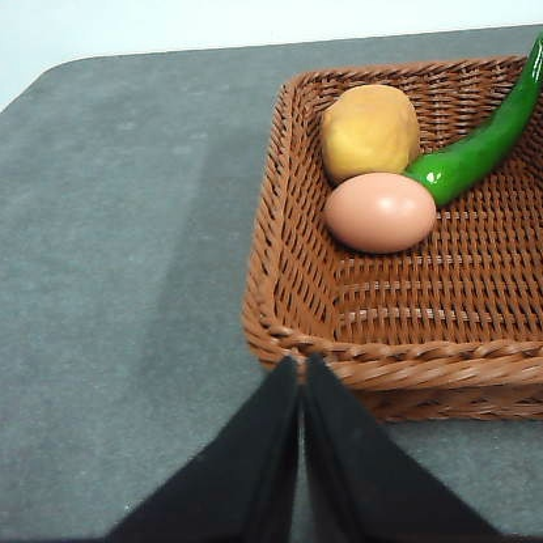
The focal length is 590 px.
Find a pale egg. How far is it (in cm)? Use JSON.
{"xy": [382, 211], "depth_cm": 30.5}
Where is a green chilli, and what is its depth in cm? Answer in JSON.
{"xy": [488, 138], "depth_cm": 37.2}
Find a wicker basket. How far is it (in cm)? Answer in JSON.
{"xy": [305, 309], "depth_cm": 26.1}
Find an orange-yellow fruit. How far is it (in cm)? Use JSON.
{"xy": [370, 131], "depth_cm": 34.6}
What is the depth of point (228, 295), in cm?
32.3
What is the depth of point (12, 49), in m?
0.686
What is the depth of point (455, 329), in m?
0.278
